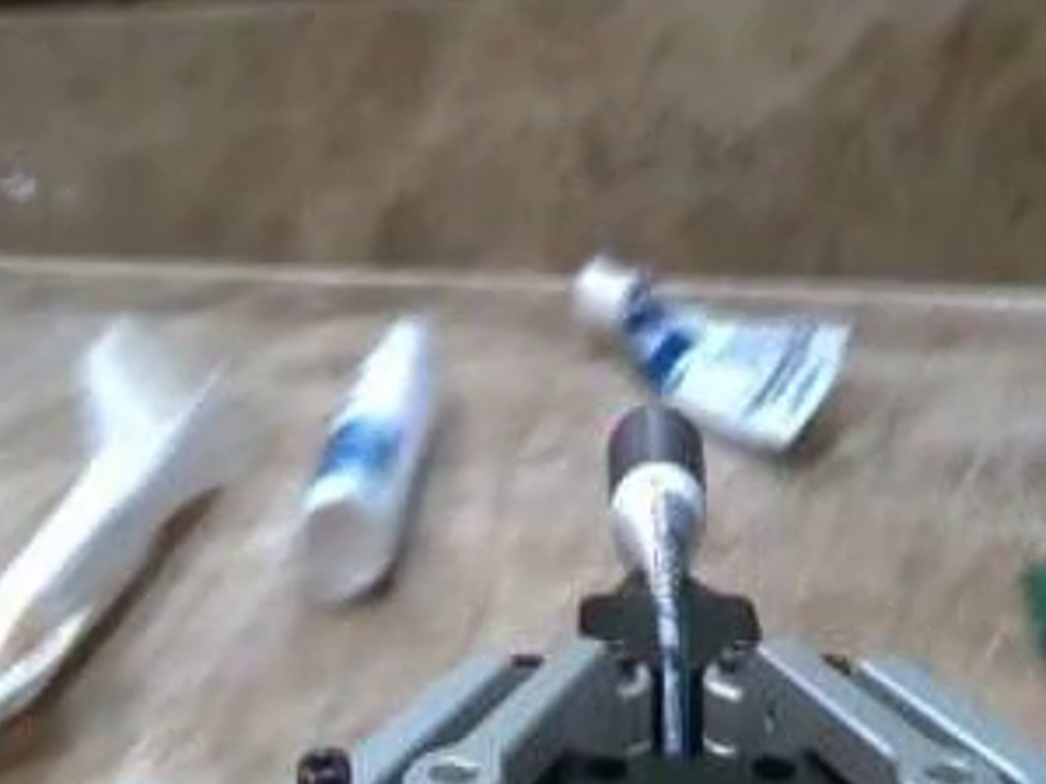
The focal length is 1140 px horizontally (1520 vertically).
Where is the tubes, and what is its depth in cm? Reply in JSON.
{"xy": [365, 453], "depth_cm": 44.1}
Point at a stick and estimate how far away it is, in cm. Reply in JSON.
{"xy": [92, 533], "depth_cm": 41.9}
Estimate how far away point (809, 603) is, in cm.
40.7
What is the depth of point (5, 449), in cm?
56.1
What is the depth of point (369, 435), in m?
0.45
